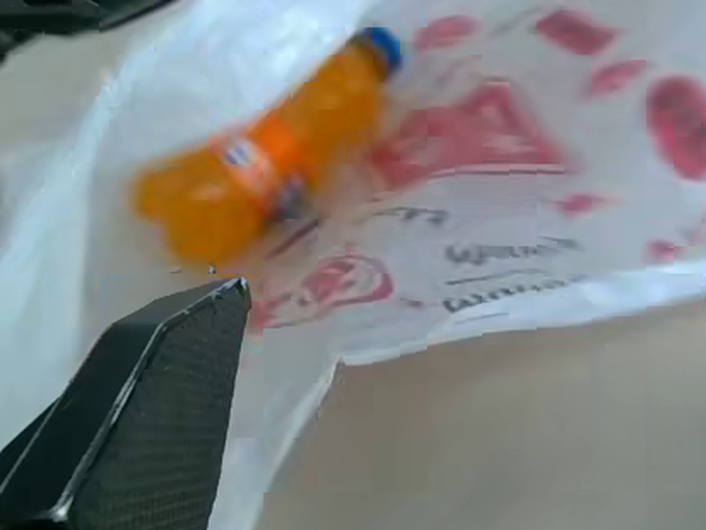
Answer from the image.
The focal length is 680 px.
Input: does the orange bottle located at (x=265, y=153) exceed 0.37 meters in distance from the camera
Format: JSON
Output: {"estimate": false}
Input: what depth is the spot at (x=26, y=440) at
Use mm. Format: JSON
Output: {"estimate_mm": 68}
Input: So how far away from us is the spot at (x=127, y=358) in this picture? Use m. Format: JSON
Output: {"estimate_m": 0.07}
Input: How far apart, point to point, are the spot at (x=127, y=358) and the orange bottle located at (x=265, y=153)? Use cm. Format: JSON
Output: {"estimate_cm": 21}
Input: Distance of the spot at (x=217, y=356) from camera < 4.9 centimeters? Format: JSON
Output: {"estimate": false}
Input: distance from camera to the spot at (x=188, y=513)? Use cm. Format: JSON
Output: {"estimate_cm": 8}
